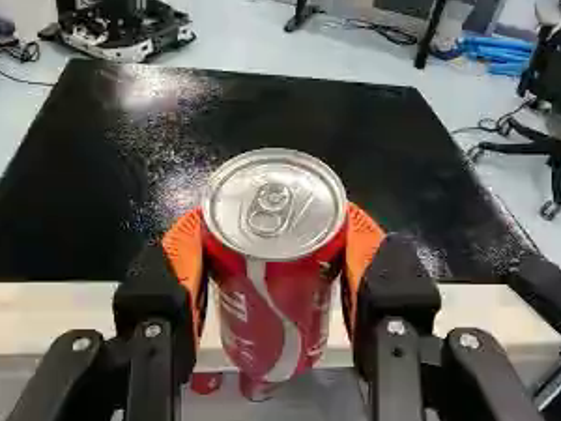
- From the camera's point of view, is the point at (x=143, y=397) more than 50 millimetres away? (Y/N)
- Y.
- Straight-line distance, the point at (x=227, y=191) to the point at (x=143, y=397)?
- Close to 88 millimetres.
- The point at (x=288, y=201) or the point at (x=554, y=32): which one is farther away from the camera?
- Farther: the point at (x=554, y=32)
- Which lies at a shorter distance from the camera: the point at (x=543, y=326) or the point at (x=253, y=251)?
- Pretty sure it's the point at (x=253, y=251).
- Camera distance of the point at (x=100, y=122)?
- 443 millimetres from the camera.
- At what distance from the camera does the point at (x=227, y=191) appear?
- 184 millimetres from the camera.
